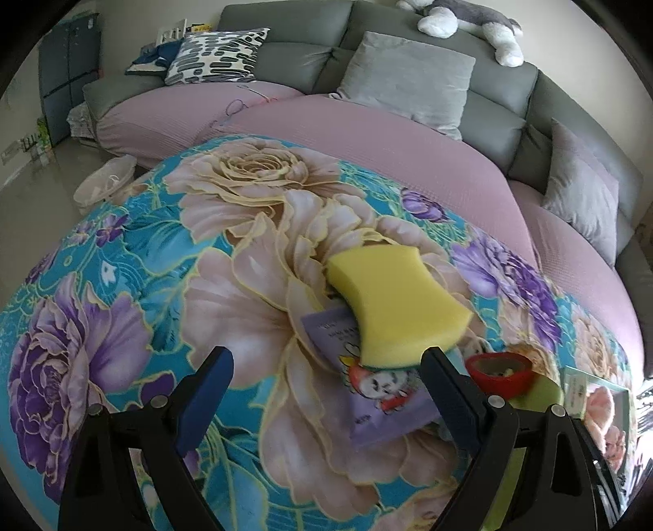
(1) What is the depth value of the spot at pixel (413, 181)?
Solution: 356 millimeters
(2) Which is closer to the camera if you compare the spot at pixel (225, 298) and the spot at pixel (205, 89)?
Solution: the spot at pixel (225, 298)
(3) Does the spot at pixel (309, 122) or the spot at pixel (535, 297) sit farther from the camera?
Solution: the spot at pixel (309, 122)
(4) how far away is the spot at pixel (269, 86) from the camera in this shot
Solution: 696 millimeters
